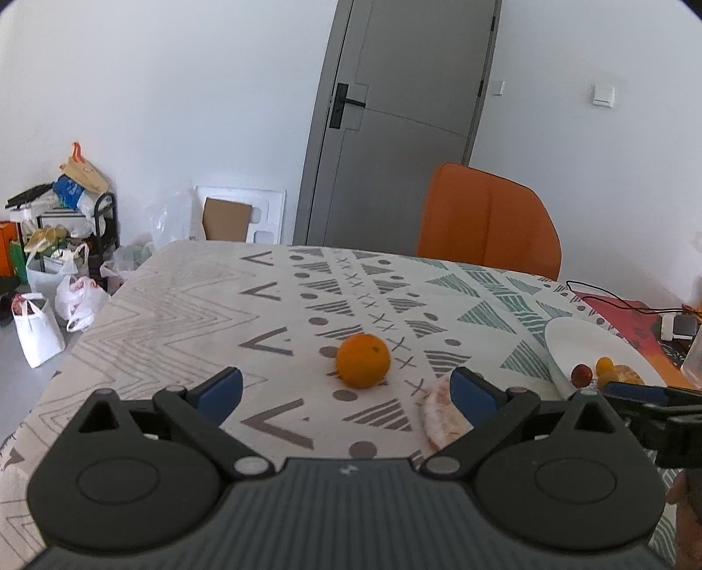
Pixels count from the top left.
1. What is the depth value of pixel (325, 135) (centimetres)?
~144.7 cm
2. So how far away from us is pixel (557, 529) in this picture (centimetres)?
~3.6 cm
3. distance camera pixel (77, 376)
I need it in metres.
~0.174 m
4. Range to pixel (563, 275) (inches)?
~40.6 in
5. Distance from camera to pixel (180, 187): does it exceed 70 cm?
yep
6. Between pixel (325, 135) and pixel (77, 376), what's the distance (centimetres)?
~151.9 cm
